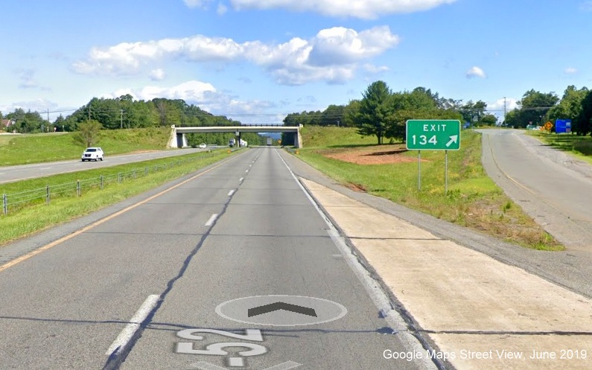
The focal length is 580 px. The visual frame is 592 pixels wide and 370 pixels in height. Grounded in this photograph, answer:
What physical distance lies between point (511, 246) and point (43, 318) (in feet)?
35.1

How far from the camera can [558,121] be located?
79.9 meters

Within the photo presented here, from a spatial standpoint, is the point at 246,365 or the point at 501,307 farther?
the point at 501,307

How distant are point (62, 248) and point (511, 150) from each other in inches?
2355

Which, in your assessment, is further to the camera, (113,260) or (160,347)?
(113,260)

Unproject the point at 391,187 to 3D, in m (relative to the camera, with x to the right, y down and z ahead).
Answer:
(5.83, 0.18, 35.50)

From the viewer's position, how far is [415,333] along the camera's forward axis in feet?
21.9

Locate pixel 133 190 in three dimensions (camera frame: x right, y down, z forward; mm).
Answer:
(-7854, 252, 28094)

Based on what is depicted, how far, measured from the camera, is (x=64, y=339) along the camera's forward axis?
20.5 ft

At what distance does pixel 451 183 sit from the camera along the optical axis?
35.5 metres

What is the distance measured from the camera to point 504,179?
3622cm

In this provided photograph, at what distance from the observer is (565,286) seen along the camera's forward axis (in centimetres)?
931

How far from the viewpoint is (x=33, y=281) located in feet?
29.6

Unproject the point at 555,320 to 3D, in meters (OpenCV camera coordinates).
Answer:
(3.26, 1.70, 7.29)

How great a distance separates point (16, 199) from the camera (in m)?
27.2

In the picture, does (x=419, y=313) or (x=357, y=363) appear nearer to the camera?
(x=357, y=363)

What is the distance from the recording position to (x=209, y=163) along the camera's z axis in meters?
62.5

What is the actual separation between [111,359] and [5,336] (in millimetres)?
1488

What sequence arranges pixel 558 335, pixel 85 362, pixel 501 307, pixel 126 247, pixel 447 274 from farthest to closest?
pixel 126 247 > pixel 447 274 > pixel 501 307 > pixel 558 335 > pixel 85 362

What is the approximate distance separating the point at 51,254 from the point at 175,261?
2599mm

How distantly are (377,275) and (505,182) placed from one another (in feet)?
87.7

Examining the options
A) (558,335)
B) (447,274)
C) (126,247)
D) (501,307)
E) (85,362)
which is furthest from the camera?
(126,247)

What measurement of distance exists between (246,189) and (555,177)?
20748mm
